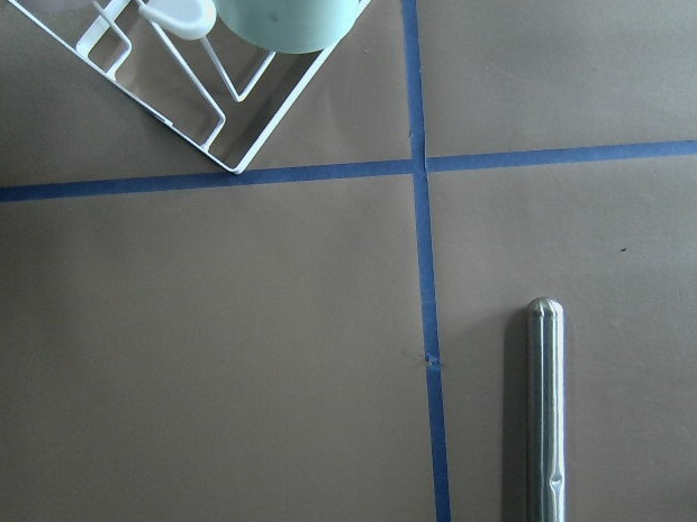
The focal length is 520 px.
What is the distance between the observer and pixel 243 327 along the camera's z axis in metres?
0.351

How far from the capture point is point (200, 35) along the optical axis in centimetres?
19.7

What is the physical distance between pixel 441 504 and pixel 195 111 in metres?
0.312

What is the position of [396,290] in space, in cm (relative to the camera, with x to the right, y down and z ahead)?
(3.2, 2.0, 35.3)

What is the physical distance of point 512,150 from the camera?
0.353 metres

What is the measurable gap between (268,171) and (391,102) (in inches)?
3.73

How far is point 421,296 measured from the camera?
35.3cm

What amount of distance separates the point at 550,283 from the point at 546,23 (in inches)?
6.94

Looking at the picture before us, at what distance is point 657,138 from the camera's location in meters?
0.354

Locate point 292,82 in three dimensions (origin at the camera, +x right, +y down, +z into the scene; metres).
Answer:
(-0.037, -0.119, 0.349)

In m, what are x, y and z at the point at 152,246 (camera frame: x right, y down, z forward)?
(-0.131, -0.010, 0.350)

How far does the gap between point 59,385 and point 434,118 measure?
1.012 ft

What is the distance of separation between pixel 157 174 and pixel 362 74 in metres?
0.152

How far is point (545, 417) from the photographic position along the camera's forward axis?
0.341 metres

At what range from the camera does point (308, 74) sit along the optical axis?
34.9cm

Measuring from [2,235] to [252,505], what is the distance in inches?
9.68

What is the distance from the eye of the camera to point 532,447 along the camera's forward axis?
0.345 metres

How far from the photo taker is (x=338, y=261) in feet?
1.155
